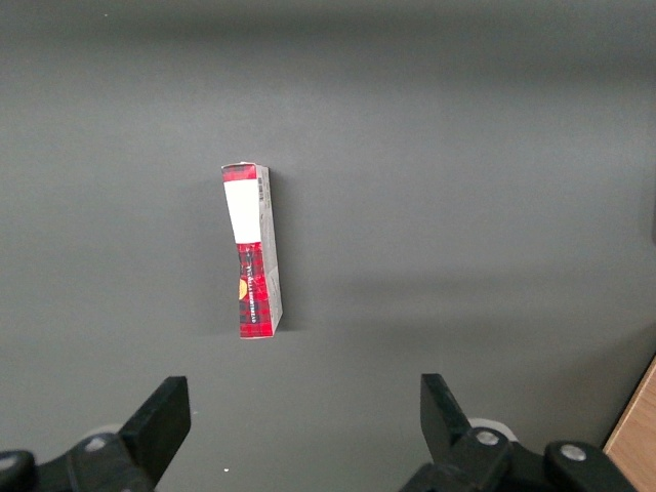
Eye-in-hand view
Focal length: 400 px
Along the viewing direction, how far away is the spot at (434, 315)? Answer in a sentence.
From the viewpoint of this photo, the spot at (434, 315) is 55.7 cm away.
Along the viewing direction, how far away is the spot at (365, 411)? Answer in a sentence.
From the viewpoint of this photo, the spot at (365, 411) is 58.8 cm away.
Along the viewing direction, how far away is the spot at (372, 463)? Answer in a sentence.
From the viewpoint of this photo, the spot at (372, 463) is 60.8 cm away.
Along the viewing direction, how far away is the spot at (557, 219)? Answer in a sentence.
From the viewpoint of this photo, the spot at (557, 219) is 53.0 cm away.
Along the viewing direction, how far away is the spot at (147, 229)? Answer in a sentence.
From the viewpoint of this photo, the spot at (147, 229) is 53.1 cm away.
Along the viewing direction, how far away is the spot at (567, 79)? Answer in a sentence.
From the viewpoint of this photo, the spot at (567, 79) is 49.7 cm away.
